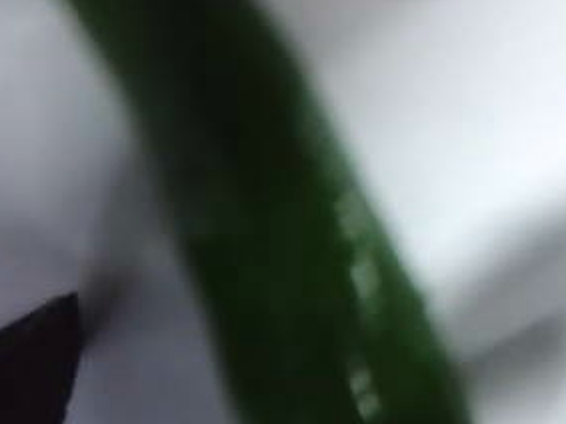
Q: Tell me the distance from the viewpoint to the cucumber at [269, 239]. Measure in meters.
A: 0.123 m
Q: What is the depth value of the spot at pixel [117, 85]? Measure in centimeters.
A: 12.9 cm
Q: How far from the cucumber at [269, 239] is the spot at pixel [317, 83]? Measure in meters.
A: 0.025 m
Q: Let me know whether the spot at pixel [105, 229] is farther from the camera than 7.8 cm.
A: Yes
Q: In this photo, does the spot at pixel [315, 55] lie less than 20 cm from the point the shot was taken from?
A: Yes
